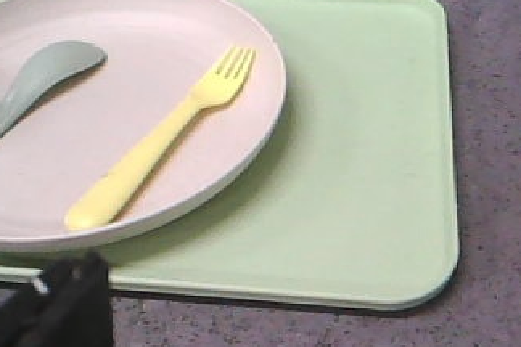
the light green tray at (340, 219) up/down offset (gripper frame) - down by 13 centimeters
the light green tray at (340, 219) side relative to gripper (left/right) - right
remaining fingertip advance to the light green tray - 25 centimeters
